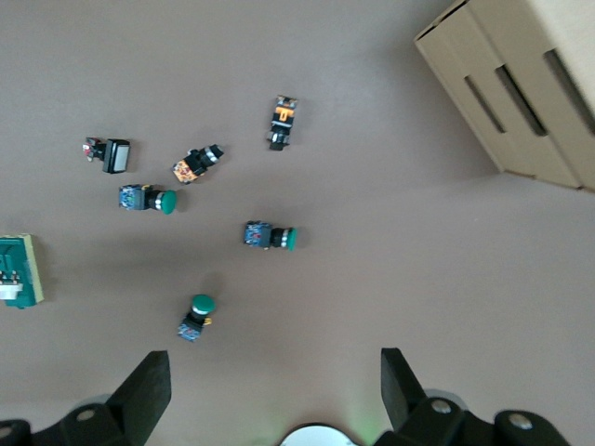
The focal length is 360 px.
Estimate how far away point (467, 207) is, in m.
0.571
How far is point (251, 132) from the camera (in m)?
0.546
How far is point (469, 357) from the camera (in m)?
0.644
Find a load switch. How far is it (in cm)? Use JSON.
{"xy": [19, 270], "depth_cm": 58.0}
